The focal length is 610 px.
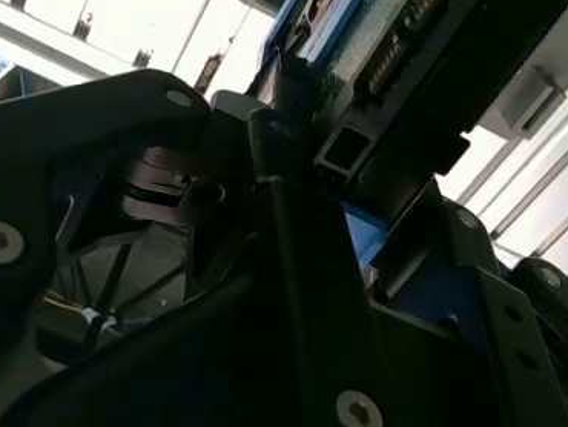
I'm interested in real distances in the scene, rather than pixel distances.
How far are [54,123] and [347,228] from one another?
4.7 cm

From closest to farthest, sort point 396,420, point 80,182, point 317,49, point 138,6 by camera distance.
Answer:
point 396,420 < point 80,182 < point 317,49 < point 138,6

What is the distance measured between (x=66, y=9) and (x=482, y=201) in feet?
1.007

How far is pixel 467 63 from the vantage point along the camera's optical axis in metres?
0.101

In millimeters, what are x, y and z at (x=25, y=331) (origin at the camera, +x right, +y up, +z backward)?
(-29, -13, -70)

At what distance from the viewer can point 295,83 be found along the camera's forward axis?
0.136m

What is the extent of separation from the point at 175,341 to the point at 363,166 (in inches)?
2.17

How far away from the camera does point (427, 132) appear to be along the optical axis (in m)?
0.110

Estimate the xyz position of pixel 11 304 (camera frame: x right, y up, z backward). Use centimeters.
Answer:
(-2.9, -0.9, -6.6)

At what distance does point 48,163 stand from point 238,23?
0.988ft

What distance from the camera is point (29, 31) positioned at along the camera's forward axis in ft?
1.216

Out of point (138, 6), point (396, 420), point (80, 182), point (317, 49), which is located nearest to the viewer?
point (396, 420)

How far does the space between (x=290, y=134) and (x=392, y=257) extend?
0.113 feet

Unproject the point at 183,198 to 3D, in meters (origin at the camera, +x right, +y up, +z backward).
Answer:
(-0.018, 0.003, -0.110)

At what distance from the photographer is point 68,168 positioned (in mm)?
86

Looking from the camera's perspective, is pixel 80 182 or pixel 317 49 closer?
pixel 80 182

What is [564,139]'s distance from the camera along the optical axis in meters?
0.401

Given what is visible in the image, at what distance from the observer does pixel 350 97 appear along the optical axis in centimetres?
11.2

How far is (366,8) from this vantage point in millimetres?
126

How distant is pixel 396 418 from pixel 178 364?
25mm

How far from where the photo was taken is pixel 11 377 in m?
0.067

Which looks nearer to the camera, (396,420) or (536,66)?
(396,420)
